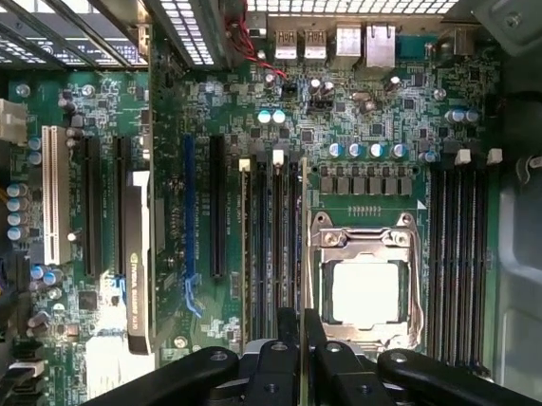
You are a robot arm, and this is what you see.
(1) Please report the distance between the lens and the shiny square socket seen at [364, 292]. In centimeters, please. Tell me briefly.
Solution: 24.1 cm from the camera.
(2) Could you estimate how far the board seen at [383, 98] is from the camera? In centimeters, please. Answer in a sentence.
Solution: Its depth is about 24.5 cm.
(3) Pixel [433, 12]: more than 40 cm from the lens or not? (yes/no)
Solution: No.
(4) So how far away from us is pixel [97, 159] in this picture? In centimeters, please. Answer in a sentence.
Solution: The depth is 23.9 cm.
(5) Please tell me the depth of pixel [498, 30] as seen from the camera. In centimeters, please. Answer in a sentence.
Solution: I'd say 19.0 cm.
